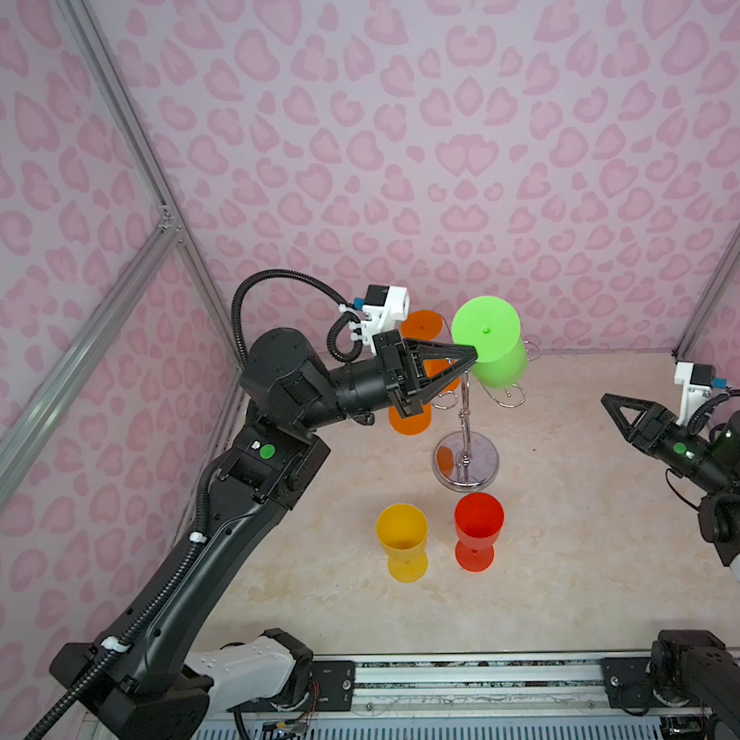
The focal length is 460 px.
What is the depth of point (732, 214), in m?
0.970
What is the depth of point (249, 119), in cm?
83.3
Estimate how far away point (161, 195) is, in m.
0.894
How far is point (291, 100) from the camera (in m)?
0.811
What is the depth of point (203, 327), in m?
1.096
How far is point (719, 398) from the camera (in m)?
0.611
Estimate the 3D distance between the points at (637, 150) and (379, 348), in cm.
73.3
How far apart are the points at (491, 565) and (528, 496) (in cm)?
17.2
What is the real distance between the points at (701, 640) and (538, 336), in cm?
77.1
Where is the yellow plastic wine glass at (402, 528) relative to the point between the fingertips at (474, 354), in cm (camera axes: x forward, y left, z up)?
30.3, 10.1, -27.9
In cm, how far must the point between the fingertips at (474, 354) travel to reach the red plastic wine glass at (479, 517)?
36.6
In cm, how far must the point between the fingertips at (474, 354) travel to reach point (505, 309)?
6.0
